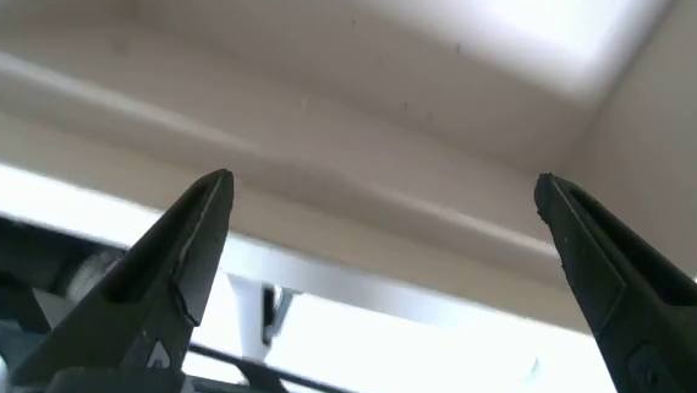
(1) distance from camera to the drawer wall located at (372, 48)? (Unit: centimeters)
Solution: The drawer wall located at (372, 48) sits about 27.4 cm away.
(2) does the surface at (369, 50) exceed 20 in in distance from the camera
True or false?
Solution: false
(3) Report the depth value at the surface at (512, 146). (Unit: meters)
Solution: Roughly 0.304 m from the viewpoint.
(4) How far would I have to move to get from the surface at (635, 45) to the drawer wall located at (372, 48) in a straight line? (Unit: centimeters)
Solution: I get 17.2 cm.
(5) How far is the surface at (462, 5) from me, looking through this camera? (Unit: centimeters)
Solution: Close to 25.8 cm.
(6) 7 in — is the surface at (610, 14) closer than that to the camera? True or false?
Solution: false
